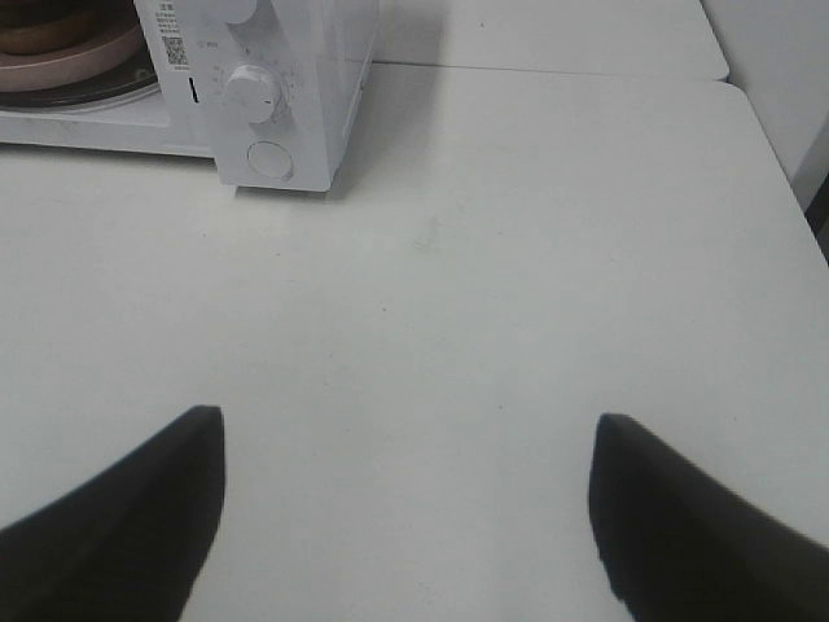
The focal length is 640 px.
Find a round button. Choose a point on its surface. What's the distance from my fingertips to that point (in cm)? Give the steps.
Where the fingertips would meet: at (415, 454), depth ~ 12.0 cm
Round button: at (268, 158), depth ~ 51.1 cm
Ahead = object depth - fingertip depth = 51.1 - 12.0 = 39.1 cm
Right of the fingertips ~ -11.5 cm
Down from the fingertips ~ -13.2 cm
Total distance = sqrt(ahead**2 + right**2 + down**2) = sqrt(39.1**2 + (-11.5)**2 + (-13.2)**2) = 42.8 cm
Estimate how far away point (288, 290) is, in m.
0.474
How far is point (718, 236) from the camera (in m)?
0.514
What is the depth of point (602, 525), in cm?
11.6
